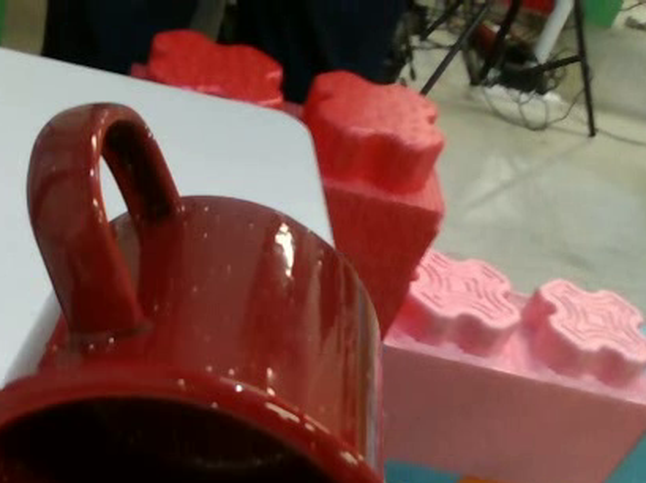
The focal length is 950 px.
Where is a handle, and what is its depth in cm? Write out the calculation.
Location: (89, 272)
Opposite edges: (68, 111), (144, 319)
Apparent size = sqrt((144 - 68)**2 + (319 - 111)**2) = 221 px
True size ~ 3.5 cm
Distance from the camera = focal length * true size / apparent size = 950 * 3.5 / 221 = 15.0 cm
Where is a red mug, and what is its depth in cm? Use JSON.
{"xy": [177, 438], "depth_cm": 23.1}
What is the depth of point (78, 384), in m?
0.142
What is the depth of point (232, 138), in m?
0.670
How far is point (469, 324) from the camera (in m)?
0.969
